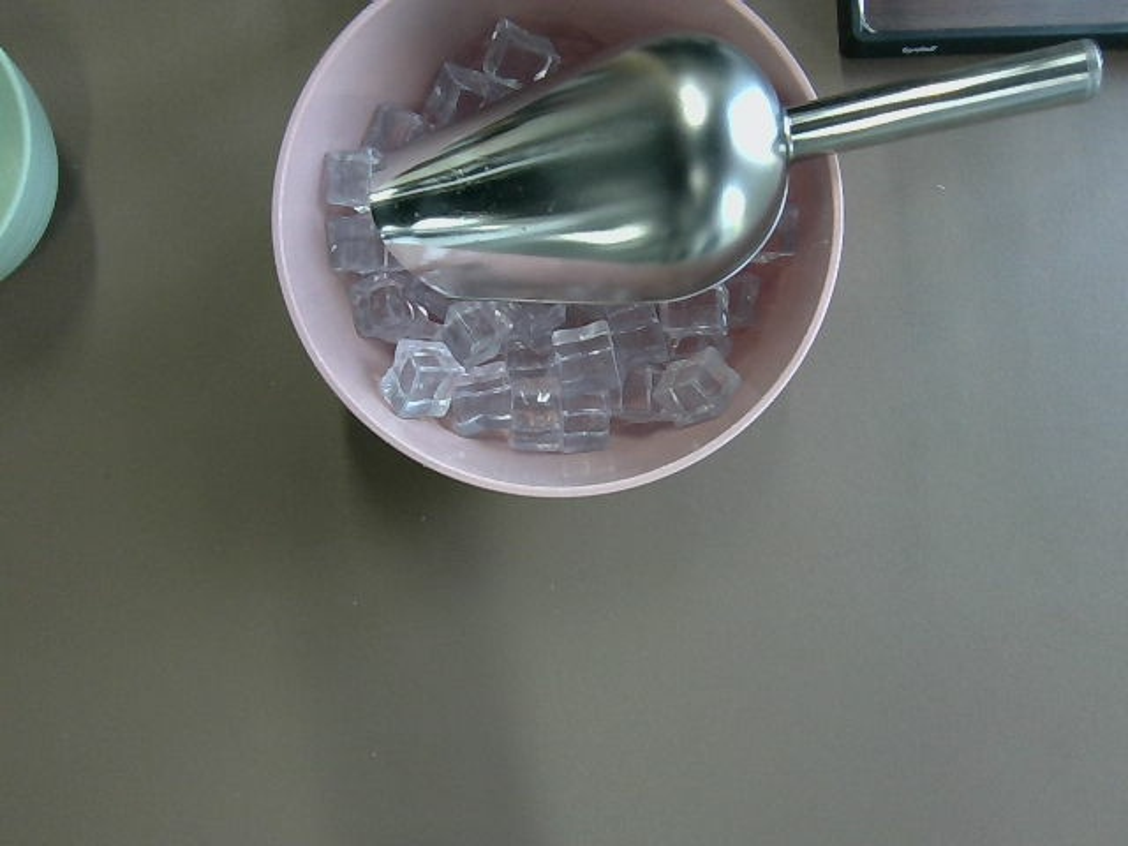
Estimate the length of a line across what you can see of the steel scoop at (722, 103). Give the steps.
True size ≈ 6.8 cm
Opposite edges: (694, 36), (774, 224)
Size in the image = √((774 - 694)² + (224 - 36)²) = 204 px
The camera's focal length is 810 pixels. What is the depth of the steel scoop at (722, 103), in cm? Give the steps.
Depth = focal length · true size / size in the image = 810 · 6.8 / 204 = 27.0 cm
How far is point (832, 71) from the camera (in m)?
0.38
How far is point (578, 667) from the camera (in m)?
0.37
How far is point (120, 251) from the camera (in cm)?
37.8
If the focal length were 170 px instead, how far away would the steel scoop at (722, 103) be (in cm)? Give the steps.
Depth = focal length · true size / size in the image = 170 · 6.8 / 204 = 5.7 cm
